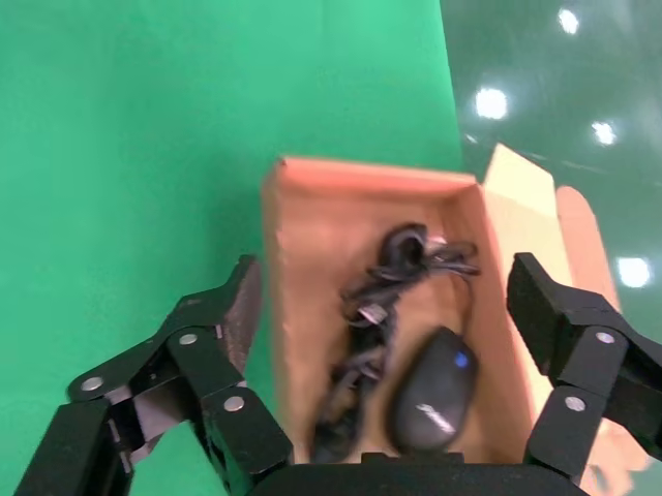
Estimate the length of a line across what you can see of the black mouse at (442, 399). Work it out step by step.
Actual size ≈ 5.6 cm
Endpoints: (402, 378), (467, 413)
Size in pixels = √((467 - 402)² + (413 - 378)²) = 74 px
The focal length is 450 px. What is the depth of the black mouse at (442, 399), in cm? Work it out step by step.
Distance = focal length × actual size / size in pixels = 450 × 5.6 / 74 = 34.1 cm
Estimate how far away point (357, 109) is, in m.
0.408
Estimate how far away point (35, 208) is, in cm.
26.5
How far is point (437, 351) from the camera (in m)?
0.346
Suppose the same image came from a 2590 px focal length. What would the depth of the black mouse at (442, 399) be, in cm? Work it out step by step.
Distance = focal length × actual size / size in pixels = 2590 × 5.6 / 74 = 196.0 cm
